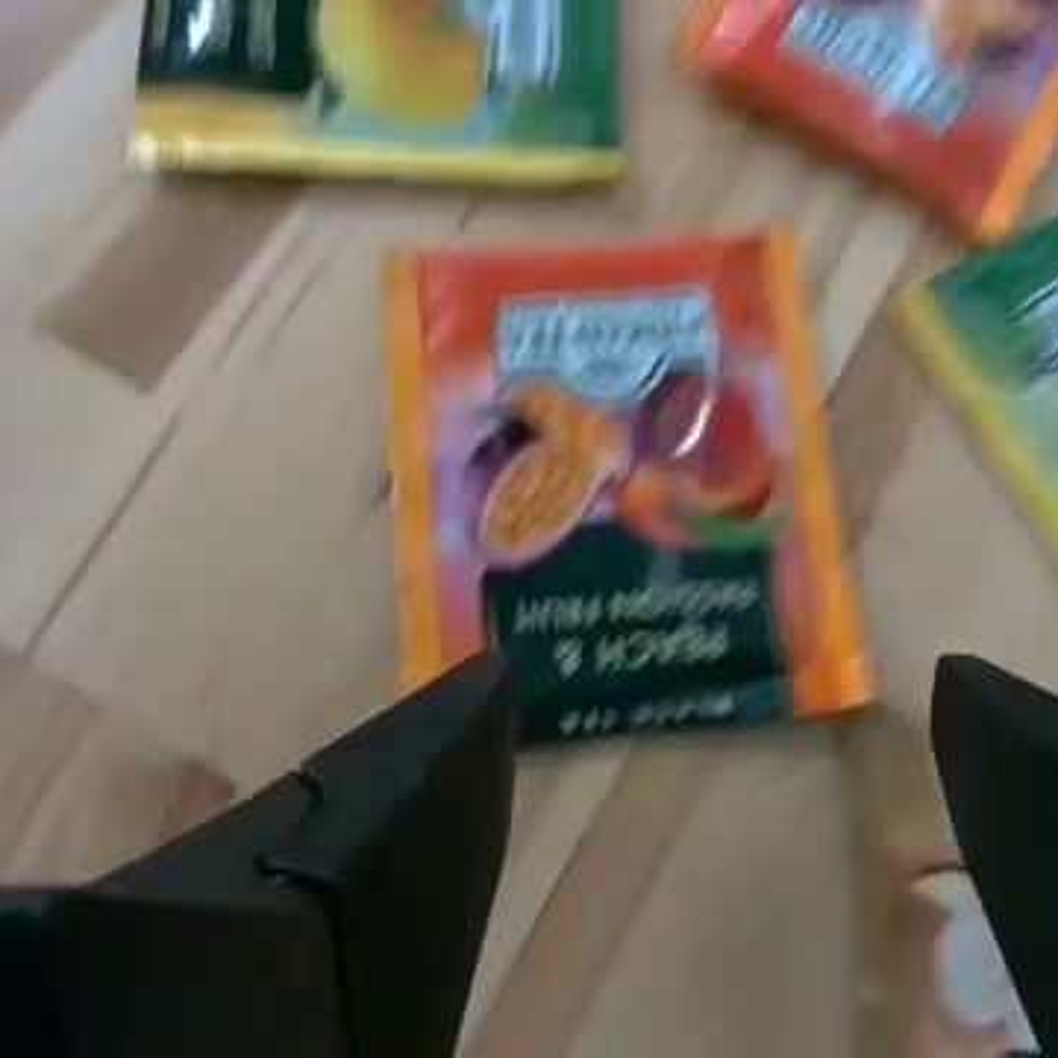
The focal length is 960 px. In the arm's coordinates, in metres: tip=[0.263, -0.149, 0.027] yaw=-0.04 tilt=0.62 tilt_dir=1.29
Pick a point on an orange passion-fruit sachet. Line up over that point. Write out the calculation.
Orange passion-fruit sachet: at (606, 468)
Going straight down, the gripper lands at: (698, 719)
Offset right in the picture ≈ -0.013 m
Offset up in the picture ≈ 0.036 m
Picture right, in the arm's axes = (cos(yaw), sin(yaw)) = (cos(-0.04), sin(-0.04)) = (0.999, -0.040)
Picture up, in the arm's axes = (-sin(yaw), cos(yaw)) = (0.040, 0.999)
Move = offset right × picture right + offset up × picture up = -0.013 × (0.999, -0.040) + 0.036 × (0.040, 0.999) = (-0.012, 0.036) m
Target = tip + move = (0.263, -0.149) + (-0.012, 0.036) = (0.251, -0.113) m
Distance to move = √((-0.012)² + 0.036²) = 0.038 m
Already lined up (within 0.02 m)? 0.038 ≥ 0.02, so no
